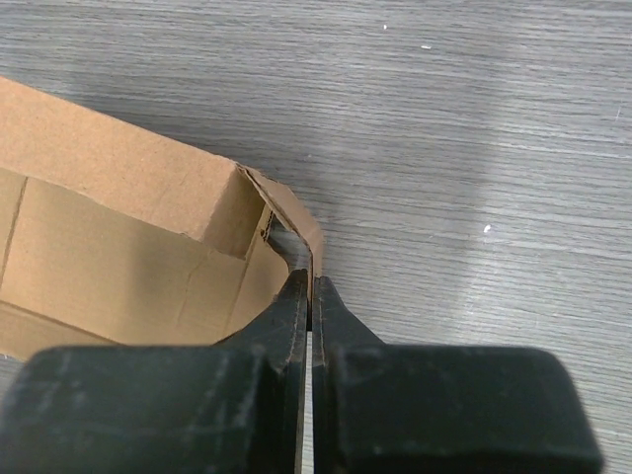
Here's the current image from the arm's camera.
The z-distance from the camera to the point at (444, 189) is 18.5 cm.
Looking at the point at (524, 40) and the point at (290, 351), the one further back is the point at (524, 40).
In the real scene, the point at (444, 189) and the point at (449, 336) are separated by 7.2 cm, point to point.
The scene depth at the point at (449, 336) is 19.0 cm.
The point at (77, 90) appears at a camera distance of 20.7 cm.
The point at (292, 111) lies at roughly 19.2 cm from the camera.
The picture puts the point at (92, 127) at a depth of 12.5 cm.
